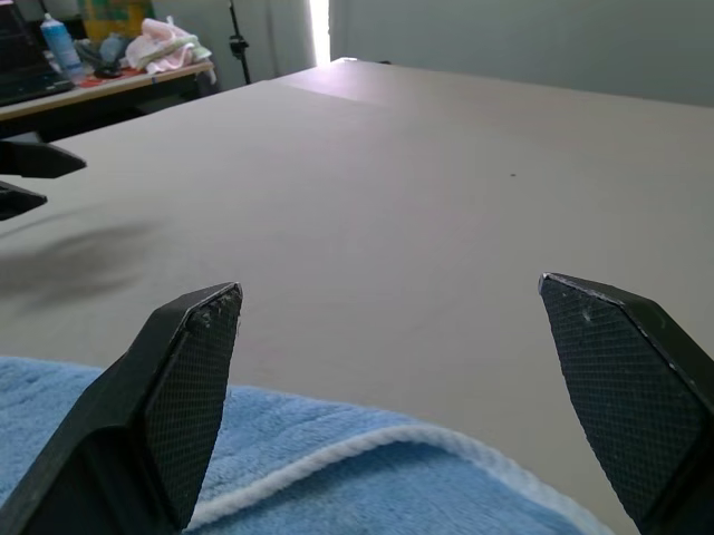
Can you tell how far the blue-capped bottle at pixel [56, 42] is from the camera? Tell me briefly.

122.9 cm.

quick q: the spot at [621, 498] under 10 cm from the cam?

Yes

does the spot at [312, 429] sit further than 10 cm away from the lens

Yes

